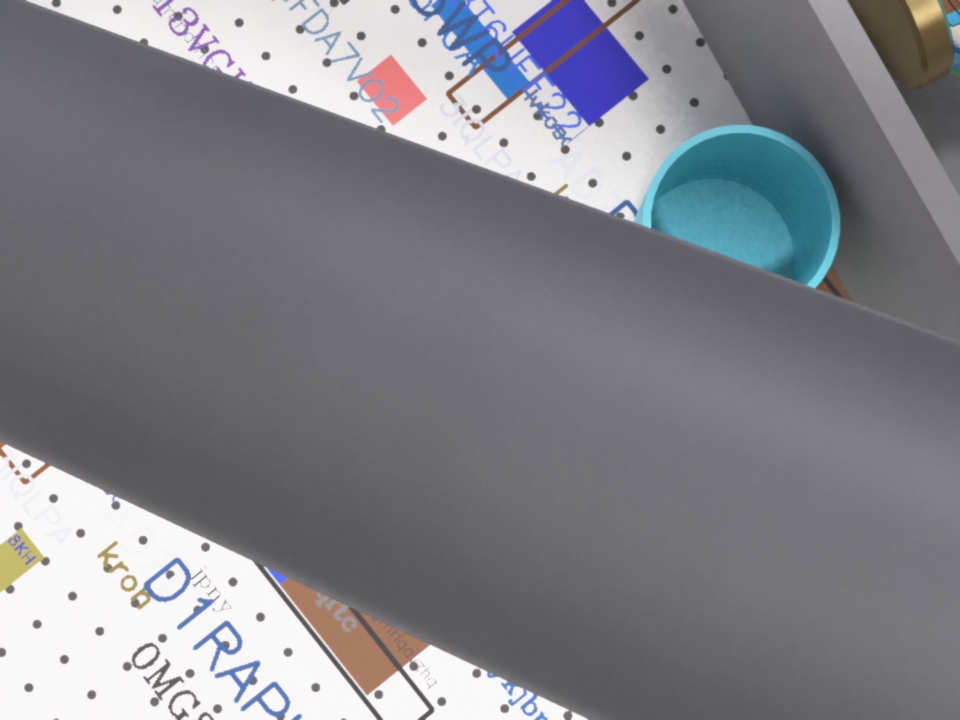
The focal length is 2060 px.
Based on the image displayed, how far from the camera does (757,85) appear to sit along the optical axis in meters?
0.821

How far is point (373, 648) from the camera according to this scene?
2.764 ft

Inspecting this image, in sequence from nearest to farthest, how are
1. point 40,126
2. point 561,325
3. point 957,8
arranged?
point 561,325, point 40,126, point 957,8

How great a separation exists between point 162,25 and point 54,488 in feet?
0.654

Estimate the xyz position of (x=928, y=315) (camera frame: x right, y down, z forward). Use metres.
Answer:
(0.165, -0.016, 0.755)

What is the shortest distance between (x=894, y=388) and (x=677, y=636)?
1.52 inches

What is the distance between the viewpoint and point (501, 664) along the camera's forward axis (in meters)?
0.265

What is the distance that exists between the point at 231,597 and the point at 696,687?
0.617 metres

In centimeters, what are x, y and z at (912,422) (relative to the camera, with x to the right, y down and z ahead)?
(5.0, 0.7, 23.8)

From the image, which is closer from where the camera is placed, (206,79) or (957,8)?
(206,79)

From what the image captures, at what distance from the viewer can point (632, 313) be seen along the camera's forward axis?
252mm

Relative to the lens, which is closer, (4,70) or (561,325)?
(561,325)

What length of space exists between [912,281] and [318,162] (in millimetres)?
511

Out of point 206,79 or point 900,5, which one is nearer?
point 206,79

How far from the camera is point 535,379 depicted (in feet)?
0.819

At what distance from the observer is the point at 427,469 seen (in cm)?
25.4

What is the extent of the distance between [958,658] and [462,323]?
72 mm

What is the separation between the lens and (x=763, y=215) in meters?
0.856

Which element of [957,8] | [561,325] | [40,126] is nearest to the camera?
[561,325]

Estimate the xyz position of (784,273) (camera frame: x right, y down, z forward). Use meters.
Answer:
(0.126, -0.036, 0.853)

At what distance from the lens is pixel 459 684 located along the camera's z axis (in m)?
0.841

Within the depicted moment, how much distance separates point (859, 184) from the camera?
2.470ft

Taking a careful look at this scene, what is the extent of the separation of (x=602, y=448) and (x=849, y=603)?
0.035 m
